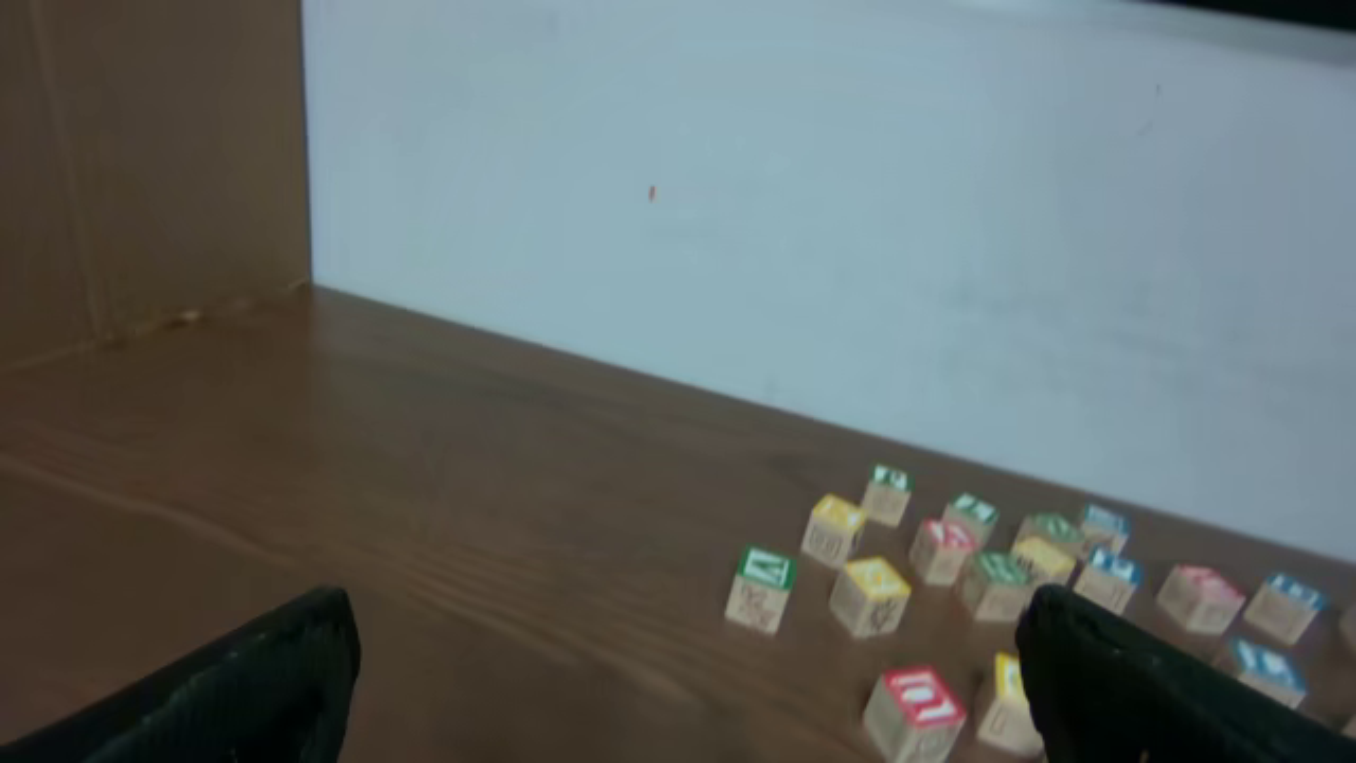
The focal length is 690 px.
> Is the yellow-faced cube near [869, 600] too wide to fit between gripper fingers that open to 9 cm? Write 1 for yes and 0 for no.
0
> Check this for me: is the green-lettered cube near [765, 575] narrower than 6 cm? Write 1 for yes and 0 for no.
1
